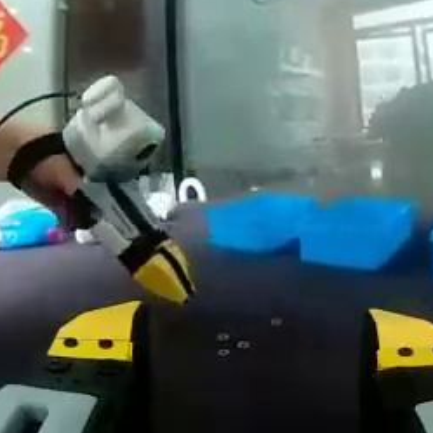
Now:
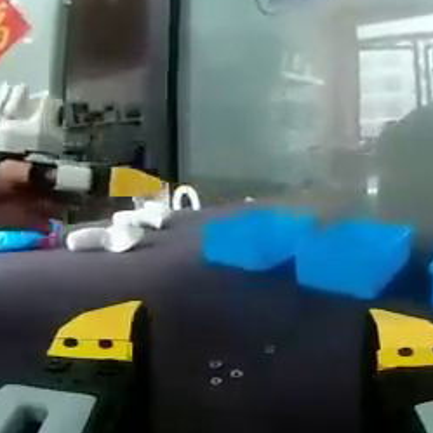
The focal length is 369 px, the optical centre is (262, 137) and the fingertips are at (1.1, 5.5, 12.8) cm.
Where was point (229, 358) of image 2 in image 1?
[234, 331]
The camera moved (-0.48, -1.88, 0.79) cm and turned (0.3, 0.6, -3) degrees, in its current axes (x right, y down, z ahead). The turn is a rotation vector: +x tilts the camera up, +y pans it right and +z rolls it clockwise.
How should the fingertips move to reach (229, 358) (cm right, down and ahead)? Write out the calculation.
Match in image 1: (234, 331)
Lens distortion: too large to triangulate
Depth by eye ~ 27.8 cm
Right of the camera ~ -2.9 cm
Down from the camera ~ 19.2 cm
Offset = (right, down, depth) - fingertips = (-2.9, 19.2, 27.8) - (1.1, 5.5, 12.8) = (-4.0, 13.7, 15.0) cm
Is that point where the fingertips would close? no
